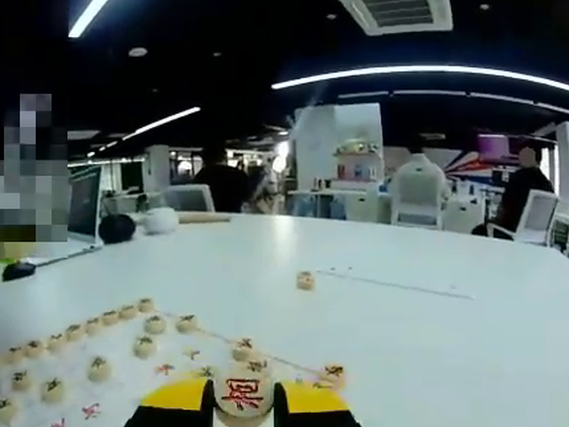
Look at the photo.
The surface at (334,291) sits 0.424 meters from the camera.
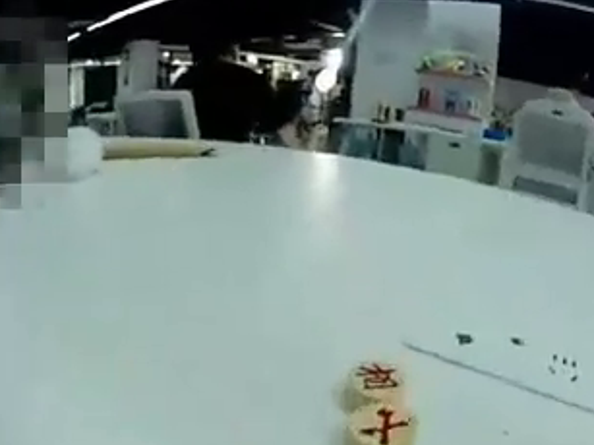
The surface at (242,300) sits 0.244 meters from the camera.
